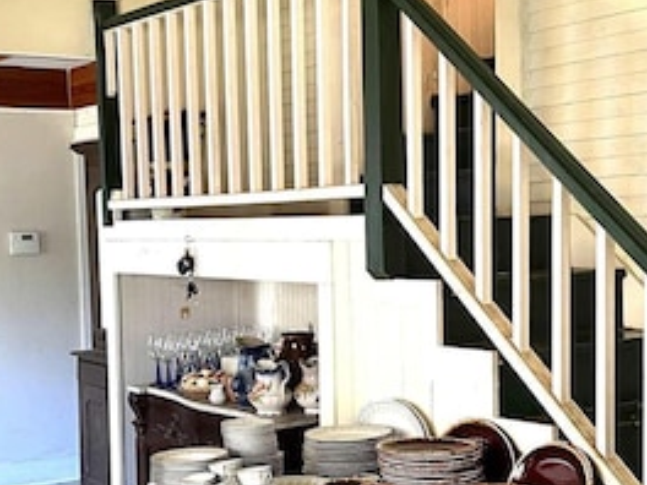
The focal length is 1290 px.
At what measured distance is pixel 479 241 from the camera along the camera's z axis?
11.3 ft

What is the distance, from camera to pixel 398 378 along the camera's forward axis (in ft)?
12.5

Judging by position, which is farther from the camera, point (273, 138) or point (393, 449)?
point (273, 138)

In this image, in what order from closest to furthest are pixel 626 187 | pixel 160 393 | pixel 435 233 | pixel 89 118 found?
pixel 435 233 → pixel 626 187 → pixel 160 393 → pixel 89 118

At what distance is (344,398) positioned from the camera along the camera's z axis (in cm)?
396

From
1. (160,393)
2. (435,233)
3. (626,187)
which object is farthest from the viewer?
(160,393)

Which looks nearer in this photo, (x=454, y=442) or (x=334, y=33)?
(x=454, y=442)

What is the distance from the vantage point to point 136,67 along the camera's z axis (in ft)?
16.8

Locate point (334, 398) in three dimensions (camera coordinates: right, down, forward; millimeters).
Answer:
(35, 484, 3974)

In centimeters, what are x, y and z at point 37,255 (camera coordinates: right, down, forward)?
(-177, 9, 813)

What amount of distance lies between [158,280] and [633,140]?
223 centimetres

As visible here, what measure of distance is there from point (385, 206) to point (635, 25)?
1152 millimetres

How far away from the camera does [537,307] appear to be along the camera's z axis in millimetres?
3735

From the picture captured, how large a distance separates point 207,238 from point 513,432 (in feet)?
5.34

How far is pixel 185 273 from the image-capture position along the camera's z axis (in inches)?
187

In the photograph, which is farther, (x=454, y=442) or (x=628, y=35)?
(x=628, y=35)

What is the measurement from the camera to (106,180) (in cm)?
540

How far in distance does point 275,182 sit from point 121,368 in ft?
5.16

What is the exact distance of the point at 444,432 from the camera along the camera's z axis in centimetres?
362

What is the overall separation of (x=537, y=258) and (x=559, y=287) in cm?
94

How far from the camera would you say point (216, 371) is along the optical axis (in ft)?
17.9

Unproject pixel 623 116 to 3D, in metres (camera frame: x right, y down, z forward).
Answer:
(1.00, -0.42, 4.27)

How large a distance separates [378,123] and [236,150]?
95 cm
